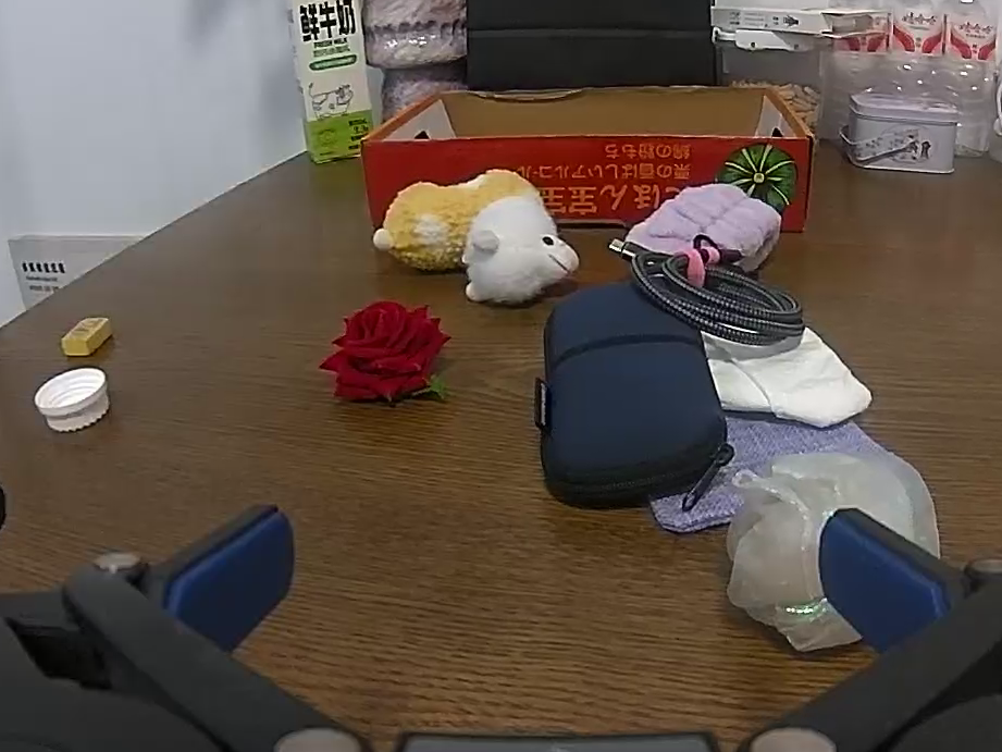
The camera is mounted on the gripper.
If the lilac cloth pouch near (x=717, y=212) and the red rose near (x=391, y=345) traded places in a tray, with the red rose near (x=391, y=345) moving to where the lilac cloth pouch is, which way in the image would the red rose near (x=391, y=345) move, left or right?
right

In a photo editor, should I drag the lilac cloth pouch right or left to bring it horizontally closer to the red rose near (x=391, y=345)?
left

